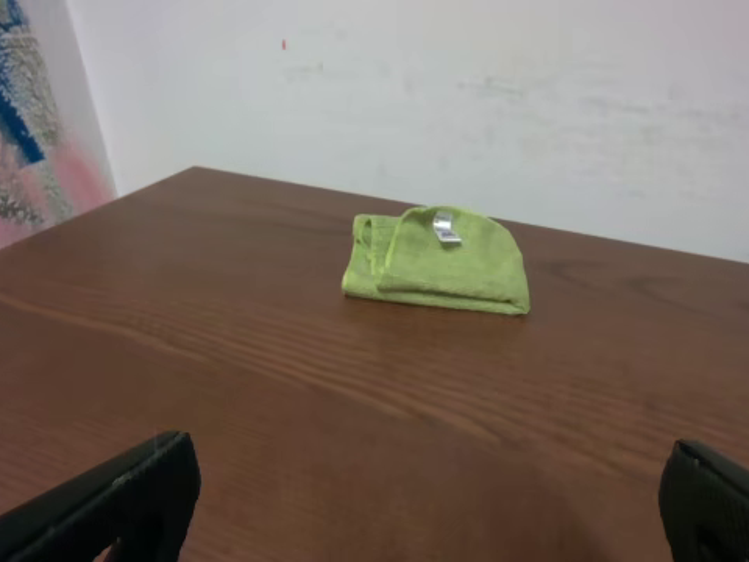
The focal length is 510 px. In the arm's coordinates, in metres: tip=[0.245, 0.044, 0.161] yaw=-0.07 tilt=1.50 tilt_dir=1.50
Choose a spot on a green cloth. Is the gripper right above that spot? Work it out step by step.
Green cloth: at (439, 261)
Where the gripper would land: below the image
Offset right in the image ≈ 0.018 m
Offset up in the image ≈ 0.350 m
Image right, in the arm's axes = (cos(yaw), sin(yaw)) = (cos(-0.07), sin(-0.07)) = (0.998, -0.070)
Image up, in the arm's axes = (-sin(yaw), cos(yaw)) = (0.070, 0.998)
Move = offset right × image right + offset up × image up = 0.018 × (0.998, -0.070) + 0.350 × (0.070, 0.998) = (0.042, 0.348) m
Goal = tip + move = (0.245, 0.044) + (0.042, 0.348) = (0.287, 0.392) m
Length of the move = √(0.042² + 0.348²) = 0.351 m
Lined up (within 0.02 m)? 0.351 ≥ 0.02, so no
